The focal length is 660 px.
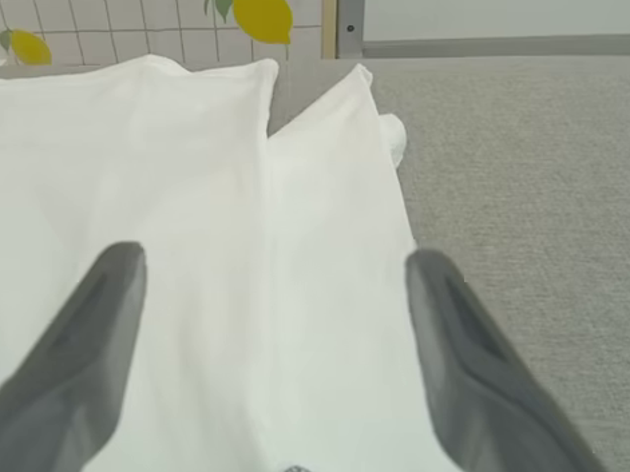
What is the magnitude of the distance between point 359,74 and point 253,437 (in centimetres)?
20.2

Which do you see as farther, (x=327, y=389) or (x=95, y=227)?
(x=95, y=227)

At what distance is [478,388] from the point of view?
8.5 cm

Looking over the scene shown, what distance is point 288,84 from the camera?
38.2 cm

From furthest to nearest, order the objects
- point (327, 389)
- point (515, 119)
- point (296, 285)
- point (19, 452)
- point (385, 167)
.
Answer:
point (515, 119) > point (385, 167) > point (296, 285) > point (327, 389) > point (19, 452)

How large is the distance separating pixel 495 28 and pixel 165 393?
3.220 ft

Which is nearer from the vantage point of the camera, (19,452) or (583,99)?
(19,452)

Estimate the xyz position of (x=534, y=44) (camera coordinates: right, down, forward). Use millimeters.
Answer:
(347, -303, 1073)

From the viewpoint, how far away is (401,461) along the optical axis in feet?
0.643

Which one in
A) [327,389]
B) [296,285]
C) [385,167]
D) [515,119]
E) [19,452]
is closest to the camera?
[19,452]

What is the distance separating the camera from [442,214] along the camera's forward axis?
281mm

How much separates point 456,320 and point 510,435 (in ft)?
0.065

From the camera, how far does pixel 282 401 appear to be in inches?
8.23

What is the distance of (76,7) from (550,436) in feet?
2.991

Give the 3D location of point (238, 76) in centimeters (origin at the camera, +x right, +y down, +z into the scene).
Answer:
(-4.4, -9.3, 38.1)

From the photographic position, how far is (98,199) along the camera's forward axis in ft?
0.925

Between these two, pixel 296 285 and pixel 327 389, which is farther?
pixel 296 285

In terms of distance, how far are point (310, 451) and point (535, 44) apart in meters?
1.012

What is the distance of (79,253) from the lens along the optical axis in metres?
0.255

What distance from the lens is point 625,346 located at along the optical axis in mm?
231

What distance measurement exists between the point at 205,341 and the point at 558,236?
0.479 feet

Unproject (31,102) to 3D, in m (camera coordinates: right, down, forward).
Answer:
(-0.157, -0.074, 0.353)

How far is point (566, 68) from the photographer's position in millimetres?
412
